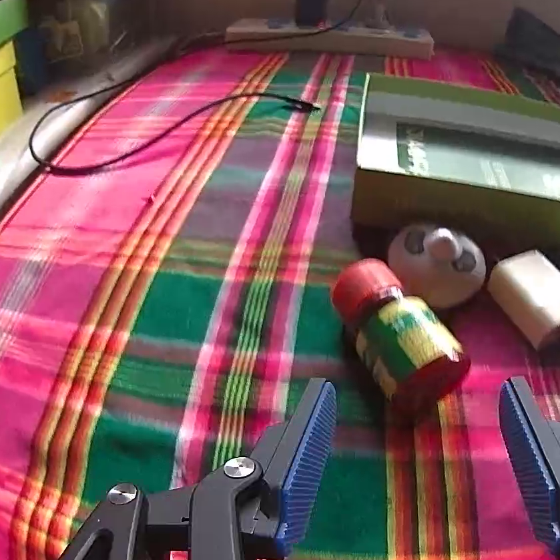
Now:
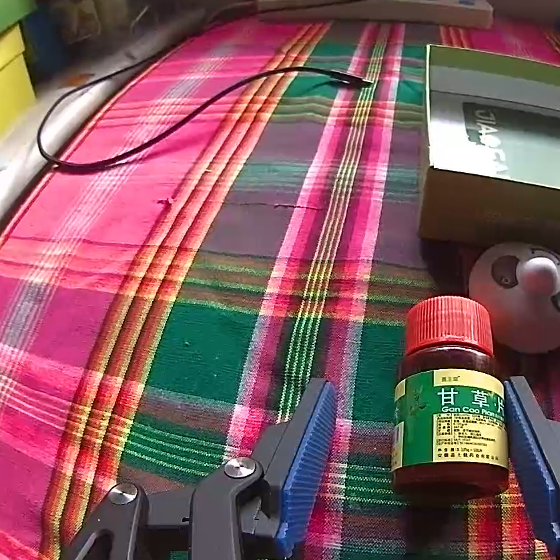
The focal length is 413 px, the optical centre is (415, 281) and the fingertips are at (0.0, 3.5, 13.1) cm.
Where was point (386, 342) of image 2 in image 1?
[322, 298]
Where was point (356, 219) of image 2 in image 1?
[303, 211]
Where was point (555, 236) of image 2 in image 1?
[466, 221]
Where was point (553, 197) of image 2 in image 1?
[466, 191]
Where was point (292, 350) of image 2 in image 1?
[248, 304]
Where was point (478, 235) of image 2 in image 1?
[402, 222]
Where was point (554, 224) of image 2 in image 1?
[467, 213]
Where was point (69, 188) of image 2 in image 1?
[61, 187]
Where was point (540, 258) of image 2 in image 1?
[442, 231]
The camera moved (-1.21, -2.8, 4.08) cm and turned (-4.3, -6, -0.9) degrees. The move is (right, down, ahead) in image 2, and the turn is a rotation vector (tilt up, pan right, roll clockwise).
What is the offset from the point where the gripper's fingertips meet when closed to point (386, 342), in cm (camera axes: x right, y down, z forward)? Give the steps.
Match in image 1: (322, 298)
Lens distortion: small
Without the rotation = (322, 298) rotated by (4.3, 6, 0.9) degrees = (367, 266)
Disparity in y = 266 - 342 = -76 px
Pixels from centre = 266 - 281 = -15 px
Depth = (focal length × move down - pixels from centre × move ahead) / disparity = (413 × (-2.8) - (-15) × 4.08) / (-76) = (-1156.4 - (-61.2)) / (-76) = -1095.2 / (-76) = 14.4 cm
Right of the camera = (x - centre x) × depth / focal length = (386 - 415) × 14.4 / 413 = -1.0 cm
Down from the camera = (y - centre y) × depth / focal length = (342 - 281) × 14.4 / 413 = 2.1 cm
From the fingertips = (right, down, depth) - fingertips = (-1.0, 2.1, 14.4) - (0.0, 3.5, 13.1) = (-1.0, -1.4, 1.3) cm
Between the fingers? no
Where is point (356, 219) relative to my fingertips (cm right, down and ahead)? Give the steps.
Match in image 1: (303, 211)
Lens distortion: small
Without the rotation = (303, 211) rotated by (4.3, 6, 0.9) degrees = (348, 179)
Disparity in y = 179 - 219 = -40 px
Pixels from centre = 179 - 281 = -102 px
Depth = (focal length × move down - pixels from centre × move ahead) / disparity = (413 × (-2.8) - (-102) × 4.08) / (-40) = (-1156.4 - (-416.16)) / (-40) = -740.24 / (-40) = 18.5 cm
Right of the camera = (x - centre x) × depth / focal length = (356 - 415) × 18.5 / 413 = -2.6 cm
Down from the camera = (y - centre y) × depth / focal length = (219 - 281) × 18.5 / 413 = -2.8 cm
From the fingertips = (right, down, depth) - fingertips = (-2.6, -2.8, 18.5) - (0.0, 3.5, 13.1) = (-2.6, -6.3, 5.4) cm
Between the fingers? no
